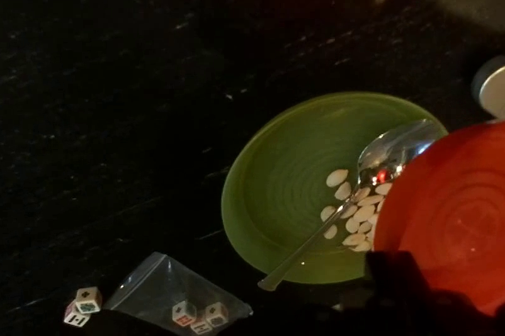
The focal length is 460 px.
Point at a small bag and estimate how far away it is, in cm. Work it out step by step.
Pixel: (166, 294)
Opposite edges: (126, 278), (236, 320)
Apparent size = √((236 - 126)² + (320 - 278)²) = 118 px
Physical size ≈ 11.5 cm
Distance = focal length · physical size / apparent size = 460 · 11.5 / 118 = 44.8 cm
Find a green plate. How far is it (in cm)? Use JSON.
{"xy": [312, 141], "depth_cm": 33.6}
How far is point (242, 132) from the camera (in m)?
0.322
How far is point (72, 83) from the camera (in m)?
0.278
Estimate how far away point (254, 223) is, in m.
0.381
